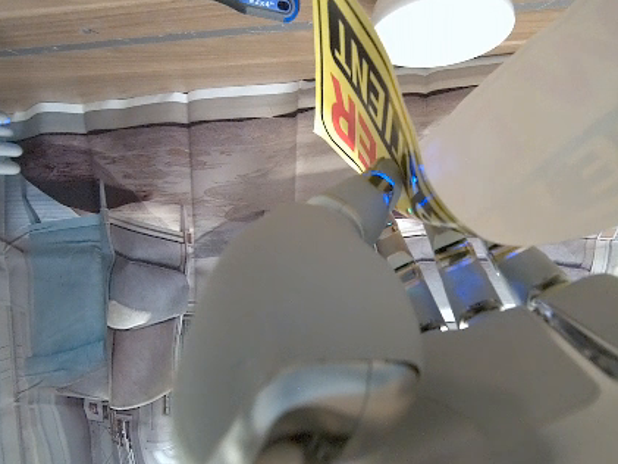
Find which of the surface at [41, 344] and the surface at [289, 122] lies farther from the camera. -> The surface at [41, 344].
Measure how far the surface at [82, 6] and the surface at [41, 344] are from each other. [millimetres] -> 741 millimetres.
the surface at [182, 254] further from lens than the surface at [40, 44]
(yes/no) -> Yes.
